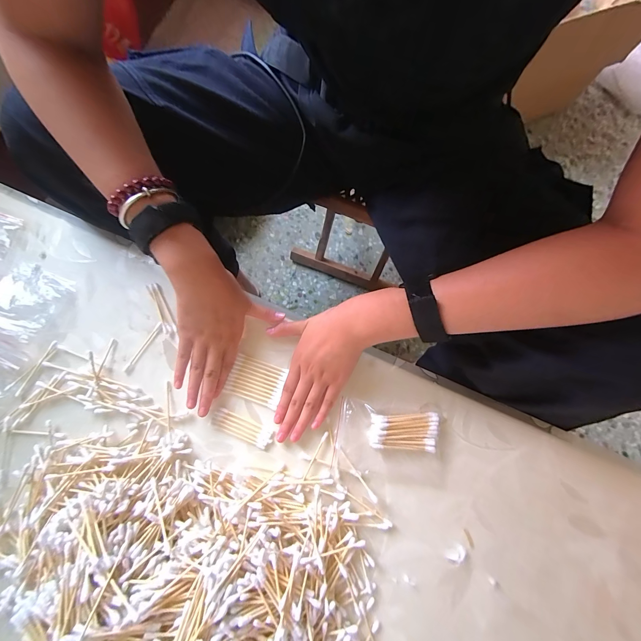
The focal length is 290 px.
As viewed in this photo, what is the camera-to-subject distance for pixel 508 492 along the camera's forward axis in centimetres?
31.3

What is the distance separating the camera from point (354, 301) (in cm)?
28.0

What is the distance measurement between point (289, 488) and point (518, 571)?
253 millimetres

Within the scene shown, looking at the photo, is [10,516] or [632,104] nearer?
[10,516]

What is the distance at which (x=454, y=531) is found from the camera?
12.06 inches

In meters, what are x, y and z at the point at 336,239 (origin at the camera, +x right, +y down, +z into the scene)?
(0.046, -0.227, 0.802)

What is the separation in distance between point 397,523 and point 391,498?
0.026 metres

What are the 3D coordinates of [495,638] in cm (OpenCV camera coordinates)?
(17.8, 32.3, 29.0)

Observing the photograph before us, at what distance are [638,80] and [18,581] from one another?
165.1cm

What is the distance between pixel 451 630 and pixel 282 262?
0.730 metres

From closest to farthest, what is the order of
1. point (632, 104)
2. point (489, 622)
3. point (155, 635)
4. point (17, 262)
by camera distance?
1. point (155, 635)
2. point (489, 622)
3. point (17, 262)
4. point (632, 104)

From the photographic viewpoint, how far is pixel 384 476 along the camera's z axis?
1.032 ft

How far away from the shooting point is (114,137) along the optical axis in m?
0.242

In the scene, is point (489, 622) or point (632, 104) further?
point (632, 104)

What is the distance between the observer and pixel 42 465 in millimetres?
307

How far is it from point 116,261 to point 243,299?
7.17 inches

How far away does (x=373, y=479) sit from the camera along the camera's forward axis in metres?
0.315

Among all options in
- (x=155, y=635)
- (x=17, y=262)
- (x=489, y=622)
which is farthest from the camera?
(x=17, y=262)

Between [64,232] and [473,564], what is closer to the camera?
[473,564]

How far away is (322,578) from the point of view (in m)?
0.281

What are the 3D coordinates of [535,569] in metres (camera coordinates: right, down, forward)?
(0.226, 0.260, 0.299)

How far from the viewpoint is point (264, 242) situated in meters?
0.794

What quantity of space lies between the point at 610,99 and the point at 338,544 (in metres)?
1.395
